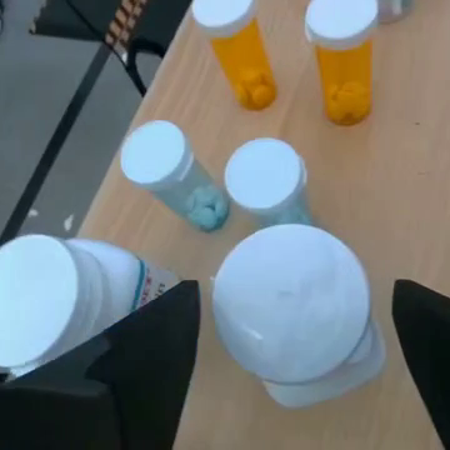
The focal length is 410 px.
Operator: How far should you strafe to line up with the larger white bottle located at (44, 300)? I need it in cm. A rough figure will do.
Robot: 7 left
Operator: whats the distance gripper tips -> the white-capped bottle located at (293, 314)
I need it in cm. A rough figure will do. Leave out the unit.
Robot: 2
